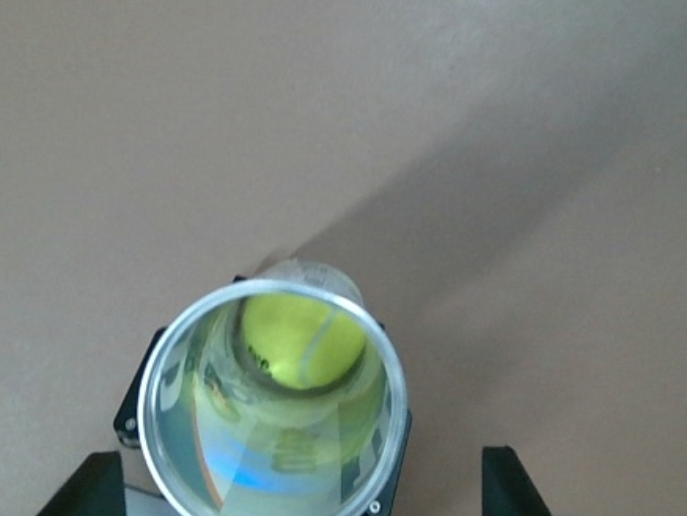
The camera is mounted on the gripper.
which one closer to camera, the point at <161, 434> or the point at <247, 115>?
the point at <161, 434>
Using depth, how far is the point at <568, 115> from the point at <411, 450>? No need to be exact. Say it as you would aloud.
twenty-three centimetres
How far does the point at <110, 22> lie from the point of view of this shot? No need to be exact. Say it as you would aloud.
thirty-six centimetres
